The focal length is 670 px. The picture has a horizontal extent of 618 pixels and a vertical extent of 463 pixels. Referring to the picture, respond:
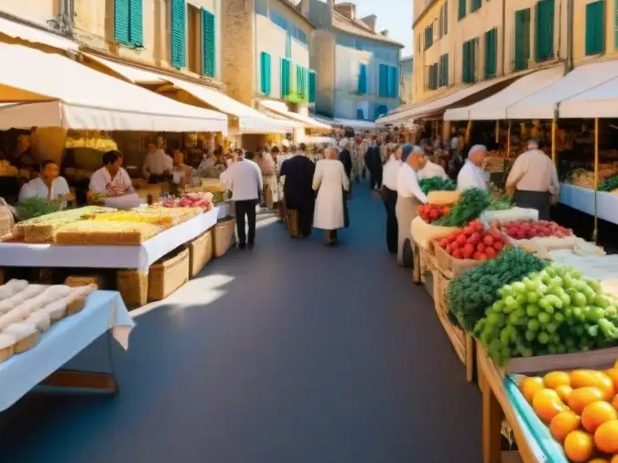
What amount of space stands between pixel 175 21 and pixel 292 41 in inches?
703

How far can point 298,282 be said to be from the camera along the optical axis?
8.75 metres

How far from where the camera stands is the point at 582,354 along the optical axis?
11.1ft

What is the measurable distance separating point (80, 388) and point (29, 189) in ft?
13.5

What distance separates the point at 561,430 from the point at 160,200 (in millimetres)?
7727

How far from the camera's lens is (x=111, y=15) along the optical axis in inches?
514

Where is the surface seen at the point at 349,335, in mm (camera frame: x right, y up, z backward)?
(392, -991, -6466)

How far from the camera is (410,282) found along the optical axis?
28.7 ft

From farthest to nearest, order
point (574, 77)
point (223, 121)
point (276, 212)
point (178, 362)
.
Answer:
point (276, 212) → point (574, 77) → point (223, 121) → point (178, 362)

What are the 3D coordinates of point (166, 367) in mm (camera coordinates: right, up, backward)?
(-1161, -1109, -5686)

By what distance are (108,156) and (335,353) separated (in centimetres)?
544

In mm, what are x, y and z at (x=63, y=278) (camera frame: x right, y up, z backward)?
(-2701, -512, -7716)

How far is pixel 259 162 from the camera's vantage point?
16.0 m

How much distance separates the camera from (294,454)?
4102mm

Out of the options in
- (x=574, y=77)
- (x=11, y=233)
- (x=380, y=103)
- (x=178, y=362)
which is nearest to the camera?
(x=178, y=362)

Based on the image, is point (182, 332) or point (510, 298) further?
point (182, 332)

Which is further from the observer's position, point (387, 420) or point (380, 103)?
point (380, 103)

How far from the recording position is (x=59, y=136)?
1071 cm

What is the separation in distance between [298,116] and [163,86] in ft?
35.2

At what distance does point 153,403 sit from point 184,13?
1339cm

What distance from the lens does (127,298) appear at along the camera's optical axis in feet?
25.1

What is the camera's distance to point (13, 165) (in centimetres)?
1065

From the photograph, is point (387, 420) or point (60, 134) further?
point (60, 134)
